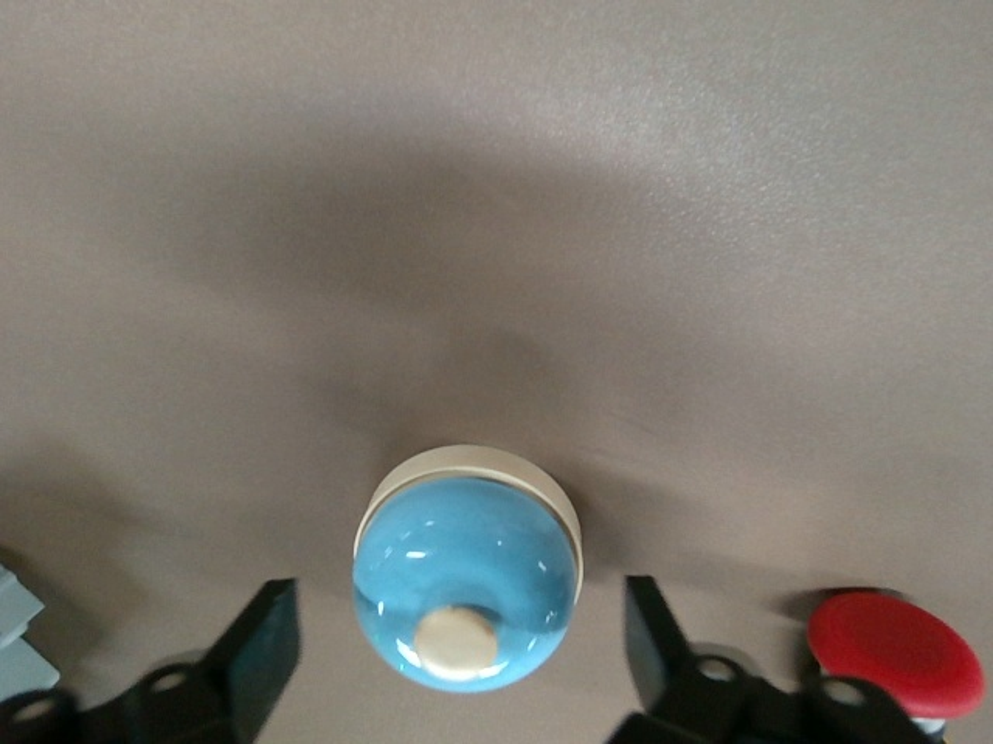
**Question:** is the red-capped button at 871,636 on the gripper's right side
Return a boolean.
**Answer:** true

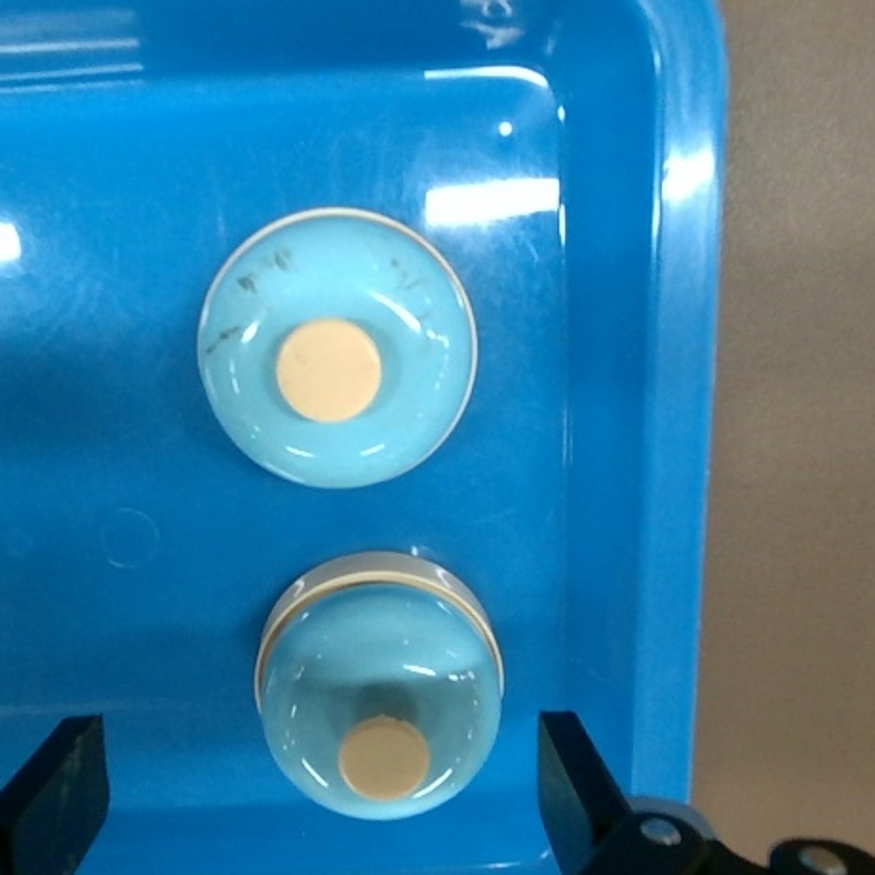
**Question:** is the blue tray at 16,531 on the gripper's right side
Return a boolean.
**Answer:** false

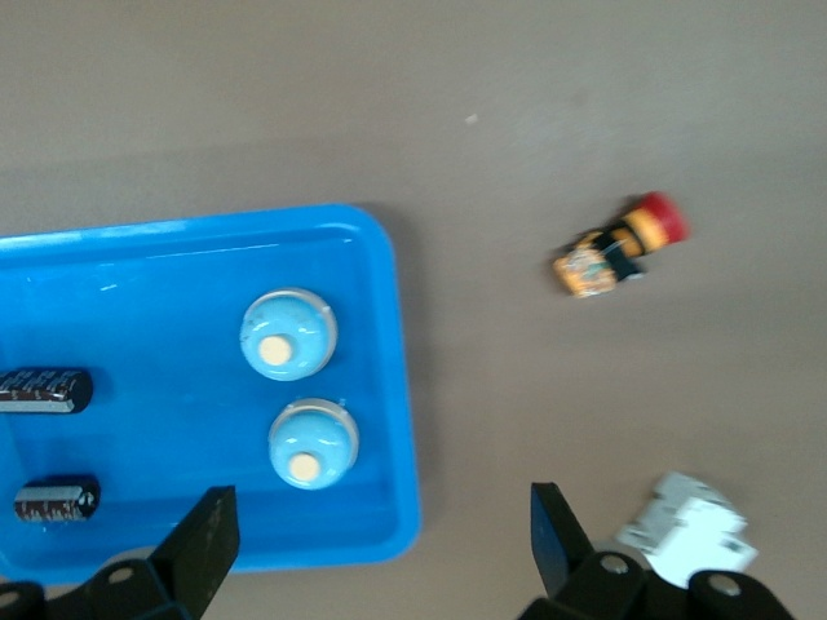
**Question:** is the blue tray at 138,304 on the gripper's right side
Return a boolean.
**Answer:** false

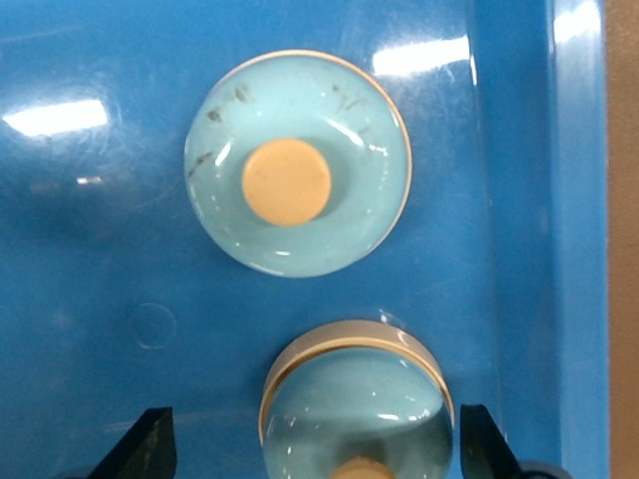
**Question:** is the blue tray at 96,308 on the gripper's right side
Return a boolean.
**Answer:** false

